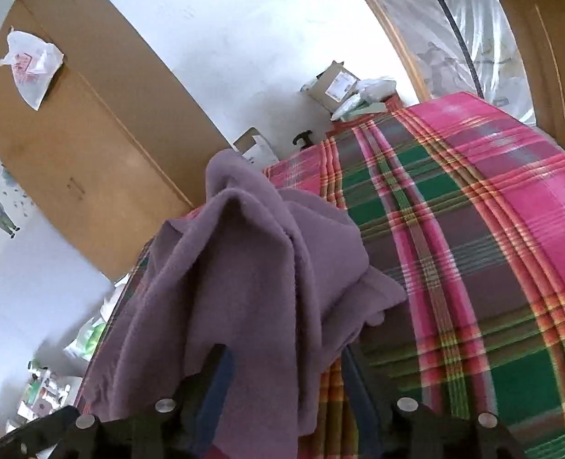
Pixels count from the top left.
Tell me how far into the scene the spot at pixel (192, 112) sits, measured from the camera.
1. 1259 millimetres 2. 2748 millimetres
1

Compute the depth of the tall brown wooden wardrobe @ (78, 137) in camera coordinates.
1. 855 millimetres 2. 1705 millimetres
1

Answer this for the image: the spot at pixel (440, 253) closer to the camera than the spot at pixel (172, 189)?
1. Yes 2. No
1

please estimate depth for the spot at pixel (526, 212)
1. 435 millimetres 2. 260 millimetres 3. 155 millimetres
3

